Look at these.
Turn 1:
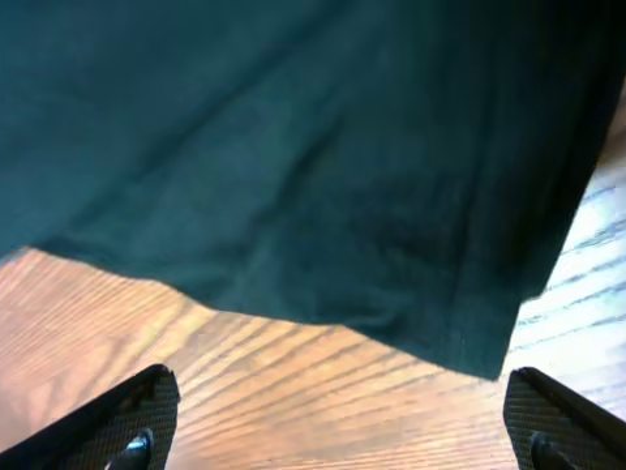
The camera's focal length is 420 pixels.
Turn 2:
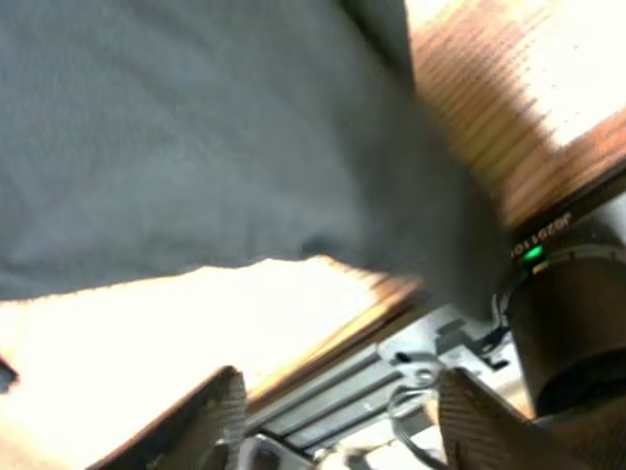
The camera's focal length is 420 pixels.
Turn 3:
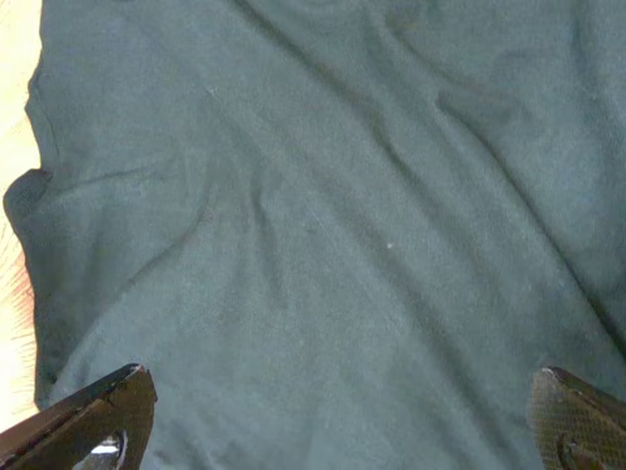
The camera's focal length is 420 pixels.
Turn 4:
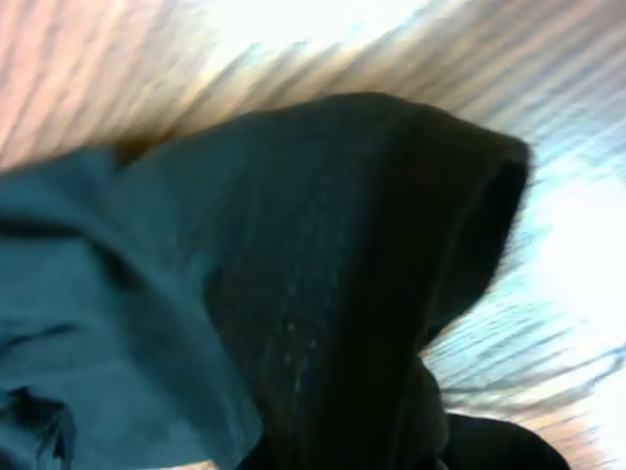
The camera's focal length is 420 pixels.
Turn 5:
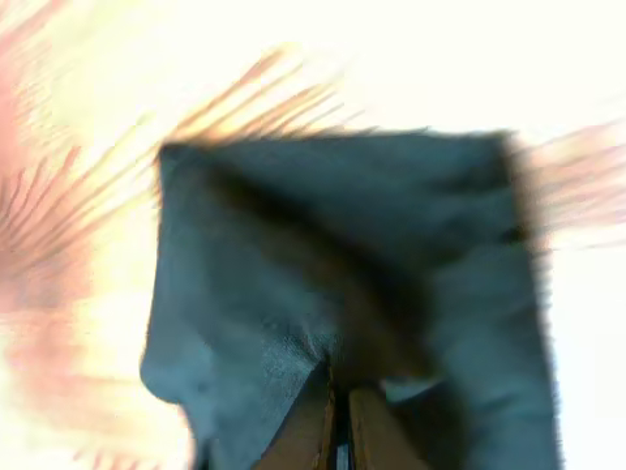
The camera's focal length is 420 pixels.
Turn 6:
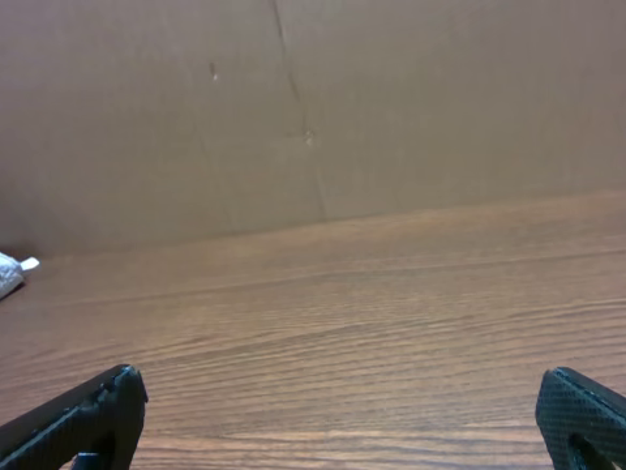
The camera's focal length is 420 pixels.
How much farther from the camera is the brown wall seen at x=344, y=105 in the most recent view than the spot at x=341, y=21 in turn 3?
28.0 centimetres
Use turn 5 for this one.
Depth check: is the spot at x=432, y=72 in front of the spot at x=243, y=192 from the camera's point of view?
yep
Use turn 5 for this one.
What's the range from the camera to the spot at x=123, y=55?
27.5 centimetres
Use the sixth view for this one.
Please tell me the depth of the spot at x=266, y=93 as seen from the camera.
56.9 centimetres
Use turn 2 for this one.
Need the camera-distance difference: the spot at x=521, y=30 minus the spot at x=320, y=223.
-5.9 centimetres
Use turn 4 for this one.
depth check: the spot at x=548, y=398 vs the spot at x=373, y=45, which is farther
the spot at x=548, y=398
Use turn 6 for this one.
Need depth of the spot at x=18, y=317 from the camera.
58.1 centimetres
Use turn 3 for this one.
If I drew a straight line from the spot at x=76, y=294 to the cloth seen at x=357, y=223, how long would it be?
30.9 centimetres
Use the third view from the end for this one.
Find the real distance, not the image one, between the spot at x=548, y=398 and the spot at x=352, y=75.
17.7 centimetres
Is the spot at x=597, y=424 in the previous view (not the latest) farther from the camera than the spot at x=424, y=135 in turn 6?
nope
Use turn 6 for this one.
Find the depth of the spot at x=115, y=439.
8.7 centimetres
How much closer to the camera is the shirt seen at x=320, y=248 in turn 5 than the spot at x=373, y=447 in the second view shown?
10.0 centimetres
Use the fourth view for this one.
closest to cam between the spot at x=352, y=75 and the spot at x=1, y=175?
the spot at x=352, y=75
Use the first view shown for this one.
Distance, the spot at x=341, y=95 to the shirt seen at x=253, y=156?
3.4 centimetres
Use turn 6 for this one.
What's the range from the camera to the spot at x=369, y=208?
62.9 centimetres
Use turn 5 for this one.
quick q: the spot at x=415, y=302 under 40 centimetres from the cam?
yep
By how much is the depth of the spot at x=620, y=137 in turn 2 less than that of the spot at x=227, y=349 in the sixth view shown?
25.5 centimetres
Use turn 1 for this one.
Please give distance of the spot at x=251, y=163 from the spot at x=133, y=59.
4.2 centimetres
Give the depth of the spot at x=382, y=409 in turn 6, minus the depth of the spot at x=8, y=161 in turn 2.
7.3 centimetres
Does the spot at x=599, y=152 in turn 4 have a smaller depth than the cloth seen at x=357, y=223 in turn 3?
yep
